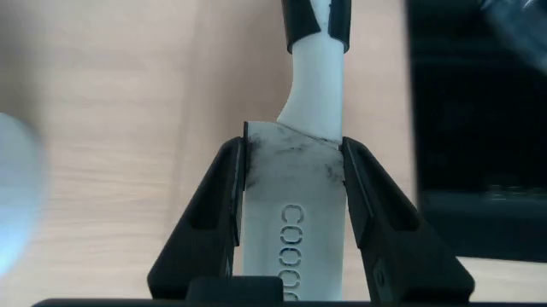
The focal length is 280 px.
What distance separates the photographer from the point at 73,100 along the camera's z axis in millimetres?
293

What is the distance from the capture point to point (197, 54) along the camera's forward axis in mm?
306

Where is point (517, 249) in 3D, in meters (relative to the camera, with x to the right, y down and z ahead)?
(0.207, 0.081, 0.231)

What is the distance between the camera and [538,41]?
280 mm

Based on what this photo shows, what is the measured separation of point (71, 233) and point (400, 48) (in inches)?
14.81

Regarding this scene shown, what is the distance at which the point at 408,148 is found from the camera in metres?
0.262

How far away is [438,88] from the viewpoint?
10.95 inches

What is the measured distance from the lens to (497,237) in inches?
9.24

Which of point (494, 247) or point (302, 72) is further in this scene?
point (494, 247)

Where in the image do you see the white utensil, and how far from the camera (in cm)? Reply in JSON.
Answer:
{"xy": [314, 86], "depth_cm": 13.5}

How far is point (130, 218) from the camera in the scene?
0.840 ft

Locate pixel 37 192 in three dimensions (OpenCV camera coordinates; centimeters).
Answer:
(-21.9, 3.7, 25.6)

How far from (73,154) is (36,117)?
58 mm

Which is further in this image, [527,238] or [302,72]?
[527,238]

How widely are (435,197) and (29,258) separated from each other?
1.200 ft

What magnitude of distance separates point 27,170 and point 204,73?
188 millimetres

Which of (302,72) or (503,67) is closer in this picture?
(302,72)

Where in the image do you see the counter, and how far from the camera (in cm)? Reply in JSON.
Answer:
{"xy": [111, 127], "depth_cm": 28.7}

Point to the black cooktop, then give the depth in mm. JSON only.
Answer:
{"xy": [470, 127], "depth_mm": 265}

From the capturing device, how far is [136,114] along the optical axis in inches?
11.46
